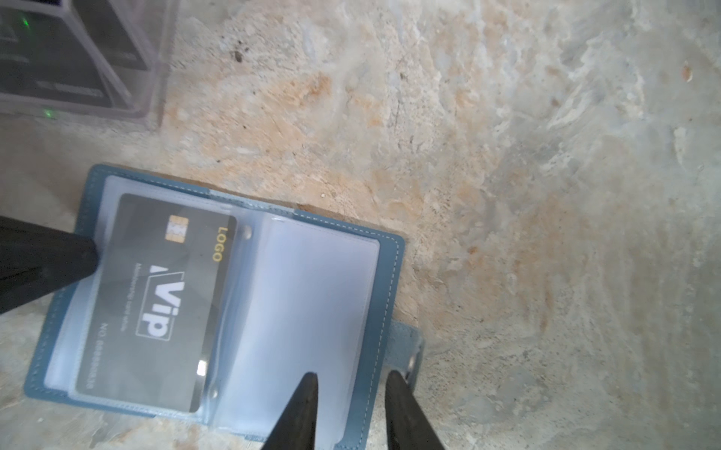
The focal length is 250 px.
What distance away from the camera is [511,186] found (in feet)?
0.463

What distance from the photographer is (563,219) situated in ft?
0.468

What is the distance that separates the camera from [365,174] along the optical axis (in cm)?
13.6

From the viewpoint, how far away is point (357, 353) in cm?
12.5

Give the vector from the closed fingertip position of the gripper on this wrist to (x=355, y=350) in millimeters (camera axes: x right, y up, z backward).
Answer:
(5, 1, -30)

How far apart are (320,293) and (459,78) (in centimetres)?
13.5

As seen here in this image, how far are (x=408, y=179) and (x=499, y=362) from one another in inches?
4.13

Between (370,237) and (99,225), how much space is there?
0.422 ft

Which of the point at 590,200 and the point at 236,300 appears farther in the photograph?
the point at 590,200

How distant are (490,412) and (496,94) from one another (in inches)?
6.45

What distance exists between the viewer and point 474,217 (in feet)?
0.456

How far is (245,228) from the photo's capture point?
12.0 cm

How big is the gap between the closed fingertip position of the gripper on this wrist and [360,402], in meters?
0.039

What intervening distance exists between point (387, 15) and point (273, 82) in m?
0.073

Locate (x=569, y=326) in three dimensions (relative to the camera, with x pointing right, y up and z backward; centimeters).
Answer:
(12.3, -4.3, -14.0)

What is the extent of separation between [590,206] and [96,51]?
0.246 m

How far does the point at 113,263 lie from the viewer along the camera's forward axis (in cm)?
11.6

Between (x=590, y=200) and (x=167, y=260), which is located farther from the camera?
(x=590, y=200)

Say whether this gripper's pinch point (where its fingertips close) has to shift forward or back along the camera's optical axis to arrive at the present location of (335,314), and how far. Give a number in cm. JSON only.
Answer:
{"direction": "forward", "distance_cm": 3.0}

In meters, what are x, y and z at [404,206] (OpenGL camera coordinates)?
(0.031, 0.018, -0.137)

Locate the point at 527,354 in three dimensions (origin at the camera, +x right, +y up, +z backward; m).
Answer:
(0.099, -0.057, -0.138)

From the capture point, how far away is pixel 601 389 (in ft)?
0.461

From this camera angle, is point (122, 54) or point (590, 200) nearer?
point (122, 54)

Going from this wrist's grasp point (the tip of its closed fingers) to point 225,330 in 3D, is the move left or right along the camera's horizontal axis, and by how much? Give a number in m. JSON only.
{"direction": "left", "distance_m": 0.055}

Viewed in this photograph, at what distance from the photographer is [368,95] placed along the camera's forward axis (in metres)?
0.138
